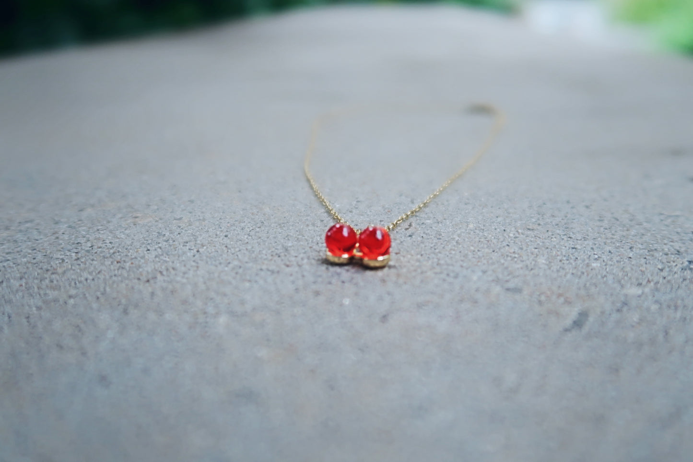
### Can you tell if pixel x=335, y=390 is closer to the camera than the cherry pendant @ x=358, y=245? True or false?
True.

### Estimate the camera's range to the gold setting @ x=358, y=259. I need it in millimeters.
About 191 mm.

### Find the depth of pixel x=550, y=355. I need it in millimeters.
About 169 mm.

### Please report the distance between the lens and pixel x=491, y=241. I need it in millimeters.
About 204 mm.

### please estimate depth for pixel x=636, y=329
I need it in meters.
About 0.176 m.

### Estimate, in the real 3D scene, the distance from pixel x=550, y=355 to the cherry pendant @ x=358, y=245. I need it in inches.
About 2.1 in.

